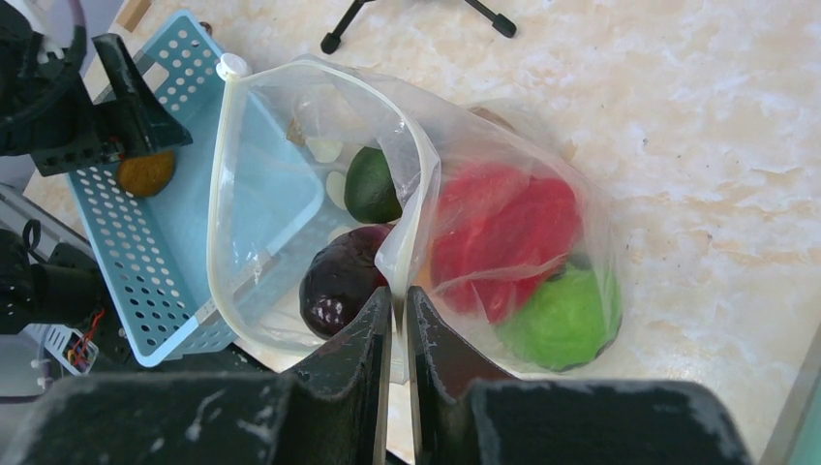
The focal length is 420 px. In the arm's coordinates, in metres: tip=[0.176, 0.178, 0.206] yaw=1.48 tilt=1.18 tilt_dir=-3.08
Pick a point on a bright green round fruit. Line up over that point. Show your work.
Bright green round fruit: pixel (557, 333)
Spot straight below the gripper: (399, 293)
Gap right in the image ≈ 0.050 m
Gap up in the image ≈ -0.008 m
Image right, in the arm's axes = (cos(yaw), sin(yaw)) = (cos(1.48), sin(1.48)) = (0.091, 0.996)
Image up, in the arm's axes = (-sin(yaw), cos(yaw)) = (-0.996, 0.091)
Move = gap right × image right + gap up × image up = 0.050 × (0.091, 0.996) + (-0.008) × (-0.996, 0.091) = (0.013, 0.049) m
New position = tip + move = (0.176, 0.178) + (0.013, 0.049) = (0.189, 0.227) m
Distance to move = √(0.013² + 0.049²) = 0.051 m
Already lined up (within 0.02 m)? 0.051 ≥ 0.02, so no
